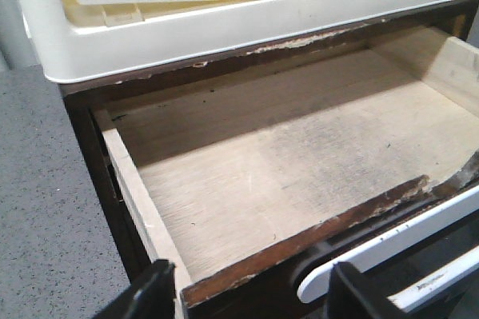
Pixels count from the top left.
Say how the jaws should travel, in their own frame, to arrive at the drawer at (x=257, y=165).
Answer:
6 mm to the right / 29 mm down / 194 mm forward
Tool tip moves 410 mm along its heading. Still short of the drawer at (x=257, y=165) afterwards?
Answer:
no
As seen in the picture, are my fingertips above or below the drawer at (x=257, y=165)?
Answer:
below
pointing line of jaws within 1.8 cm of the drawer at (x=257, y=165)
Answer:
no
